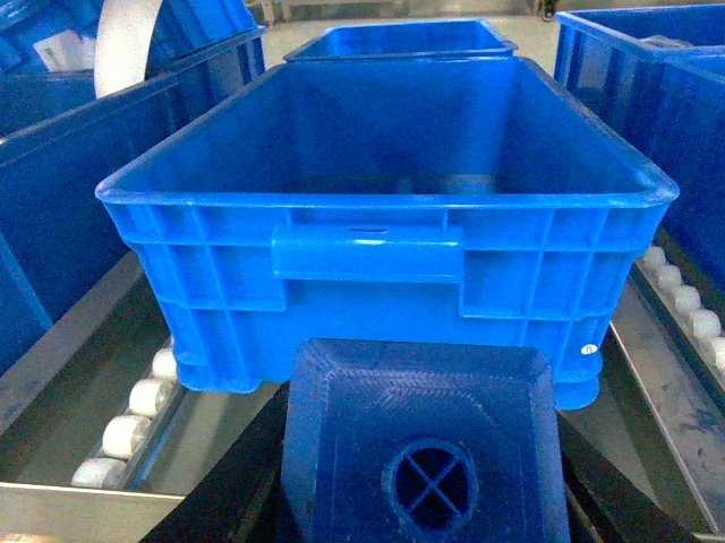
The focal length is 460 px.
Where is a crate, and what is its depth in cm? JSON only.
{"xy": [308, 243], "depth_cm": 24.5}
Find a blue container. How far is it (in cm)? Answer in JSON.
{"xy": [378, 468], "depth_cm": 6.3}
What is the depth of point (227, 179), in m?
0.42
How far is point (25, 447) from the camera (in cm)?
32.8
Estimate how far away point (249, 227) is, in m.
0.26
